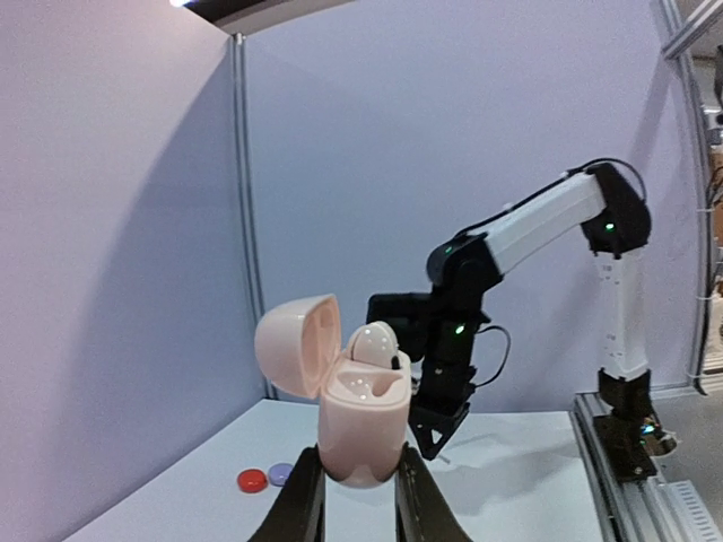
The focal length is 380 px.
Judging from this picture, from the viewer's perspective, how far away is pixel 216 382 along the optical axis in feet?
2.539

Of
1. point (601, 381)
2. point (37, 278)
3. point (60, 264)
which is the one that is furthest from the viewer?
point (601, 381)

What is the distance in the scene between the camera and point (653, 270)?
0.630 metres

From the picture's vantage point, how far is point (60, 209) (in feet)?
1.457

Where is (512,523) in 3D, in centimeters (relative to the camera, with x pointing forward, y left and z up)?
(40.1, -20.2, -33.8)

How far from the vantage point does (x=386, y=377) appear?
8.9 cm

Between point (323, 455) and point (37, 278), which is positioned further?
point (37, 278)

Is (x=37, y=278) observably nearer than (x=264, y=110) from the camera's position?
Yes

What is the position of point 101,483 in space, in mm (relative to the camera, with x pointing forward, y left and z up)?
(451, 410, -347)

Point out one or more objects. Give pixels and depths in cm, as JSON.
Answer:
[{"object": "pale pink charging case", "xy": [362, 412], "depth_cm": 7.7}]

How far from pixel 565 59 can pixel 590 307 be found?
514 millimetres

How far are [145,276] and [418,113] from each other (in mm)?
622

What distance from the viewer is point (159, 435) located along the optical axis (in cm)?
59.5

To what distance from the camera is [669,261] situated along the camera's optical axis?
24.23 inches

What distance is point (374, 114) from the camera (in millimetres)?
787

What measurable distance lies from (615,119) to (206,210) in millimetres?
879

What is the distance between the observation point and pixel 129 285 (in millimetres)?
574

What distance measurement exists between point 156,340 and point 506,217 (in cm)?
60.4
